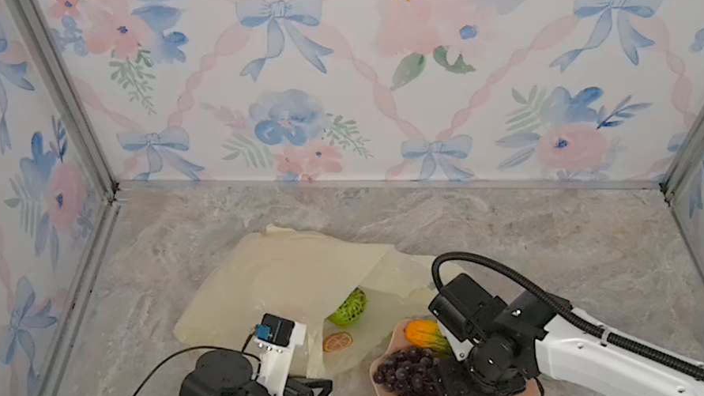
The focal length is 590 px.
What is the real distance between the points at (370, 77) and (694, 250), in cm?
74.7
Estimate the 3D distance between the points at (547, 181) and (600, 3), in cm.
40.2
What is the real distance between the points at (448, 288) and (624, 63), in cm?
65.5
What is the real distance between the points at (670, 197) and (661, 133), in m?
0.15
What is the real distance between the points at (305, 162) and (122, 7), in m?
0.45
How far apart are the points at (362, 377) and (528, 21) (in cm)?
66.4
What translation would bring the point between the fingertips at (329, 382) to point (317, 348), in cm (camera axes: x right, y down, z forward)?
-1.6, -4.4, 0.6
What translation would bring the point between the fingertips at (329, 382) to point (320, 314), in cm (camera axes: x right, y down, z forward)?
-1.4, -8.4, 4.0
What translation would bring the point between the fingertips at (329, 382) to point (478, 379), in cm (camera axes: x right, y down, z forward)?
18.7, -1.1, -3.1
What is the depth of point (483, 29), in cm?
102.4
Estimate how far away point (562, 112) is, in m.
1.15
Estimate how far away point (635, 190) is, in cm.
125.5
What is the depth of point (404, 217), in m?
1.20
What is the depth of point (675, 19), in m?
1.01
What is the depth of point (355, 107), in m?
1.14
